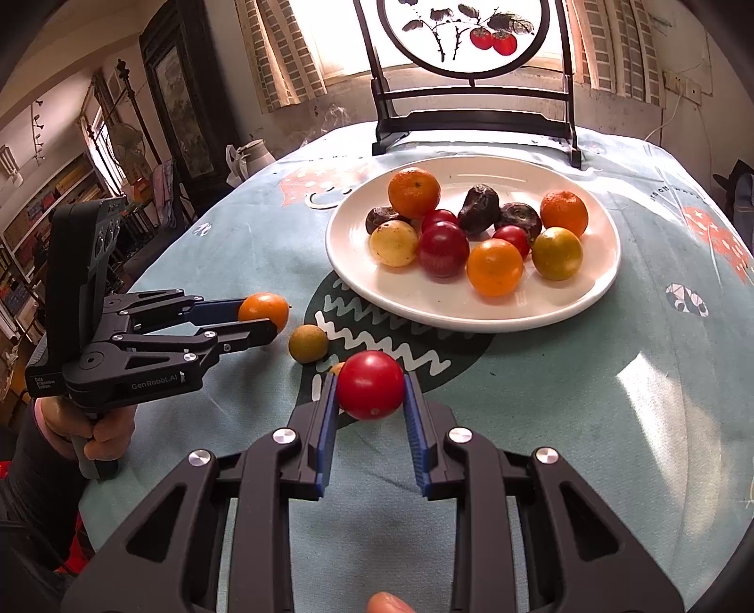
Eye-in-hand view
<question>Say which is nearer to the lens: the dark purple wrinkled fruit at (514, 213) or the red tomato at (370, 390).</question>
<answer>The red tomato is closer to the camera.</answer>
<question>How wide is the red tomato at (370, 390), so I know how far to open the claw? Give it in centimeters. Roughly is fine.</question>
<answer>I'd put it at 3 centimeters.</answer>
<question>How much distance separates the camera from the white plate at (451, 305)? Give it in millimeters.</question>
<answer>Approximately 191 millimeters.</answer>
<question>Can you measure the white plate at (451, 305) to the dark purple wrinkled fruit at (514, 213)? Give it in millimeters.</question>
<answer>I get 103 millimeters.</answer>
